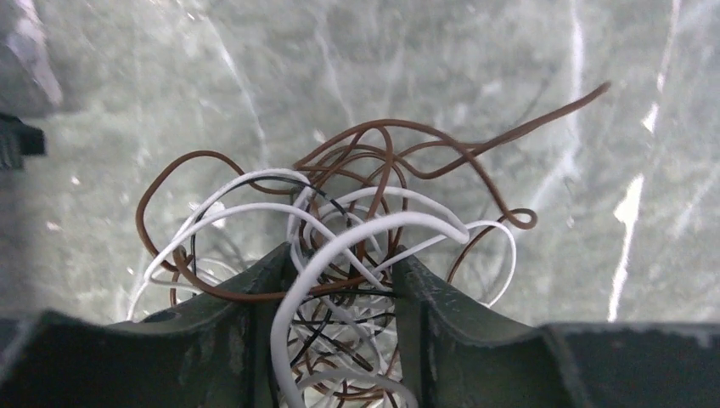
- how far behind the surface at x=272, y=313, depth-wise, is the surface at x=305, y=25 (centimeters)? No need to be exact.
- That's about 2cm.
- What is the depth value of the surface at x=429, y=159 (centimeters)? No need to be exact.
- It's roughly 15cm from the lens.
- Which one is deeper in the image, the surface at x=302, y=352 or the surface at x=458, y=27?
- The surface at x=302, y=352 is deeper.
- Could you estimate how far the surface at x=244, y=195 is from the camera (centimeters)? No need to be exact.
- The surface at x=244, y=195 sits about 15cm away.
